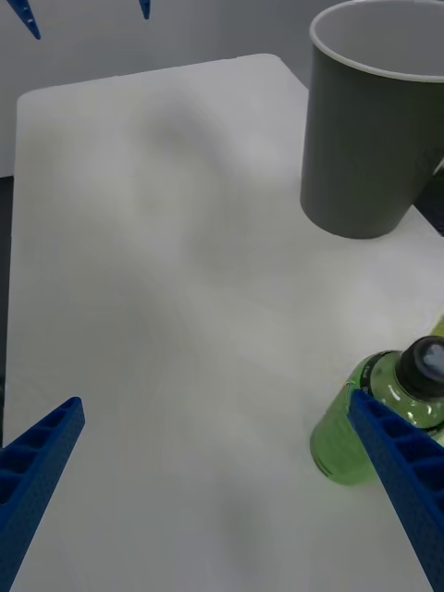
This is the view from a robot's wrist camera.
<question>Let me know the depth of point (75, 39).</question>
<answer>approximately 141.4 centimetres</answer>
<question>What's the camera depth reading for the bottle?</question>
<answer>approximately 27.3 centimetres</answer>
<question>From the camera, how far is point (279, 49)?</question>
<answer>approximately 171.7 centimetres</answer>
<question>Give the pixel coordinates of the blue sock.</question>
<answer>I don't see the blue sock anywhere in the frame.</answer>
